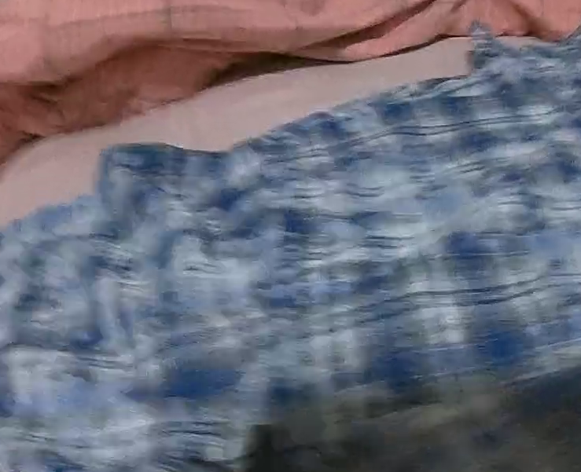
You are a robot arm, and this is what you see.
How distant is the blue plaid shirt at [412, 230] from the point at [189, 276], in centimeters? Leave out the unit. 10.5
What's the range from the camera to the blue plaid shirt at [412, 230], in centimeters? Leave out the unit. 22.5
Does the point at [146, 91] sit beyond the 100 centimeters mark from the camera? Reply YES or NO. NO
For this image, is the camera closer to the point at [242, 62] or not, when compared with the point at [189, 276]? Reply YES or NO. NO
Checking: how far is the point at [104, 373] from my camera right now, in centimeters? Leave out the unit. 18.6
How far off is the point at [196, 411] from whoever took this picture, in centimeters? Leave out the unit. 16.3
